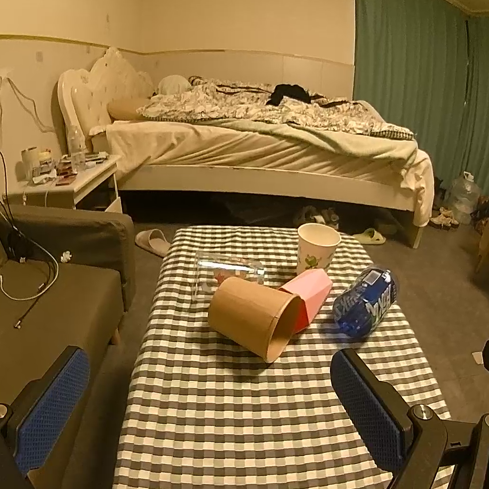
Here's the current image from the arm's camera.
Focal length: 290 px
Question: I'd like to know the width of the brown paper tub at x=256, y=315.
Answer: To fit around the brown paper tub at x=256, y=315, the fingers should spread 7.2 centimetres.

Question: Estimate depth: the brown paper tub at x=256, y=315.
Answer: From the viewpoint of this photo, the brown paper tub at x=256, y=315 is 30.9 centimetres away.

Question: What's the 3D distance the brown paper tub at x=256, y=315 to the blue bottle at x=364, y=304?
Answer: The estimated distance from the blue bottle at x=364, y=304 to the brown paper tub at x=256, y=315 is 14.7 centimetres.

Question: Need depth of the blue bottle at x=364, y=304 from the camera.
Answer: Measured from the camera, the blue bottle at x=364, y=304 is 33.1 centimetres away.

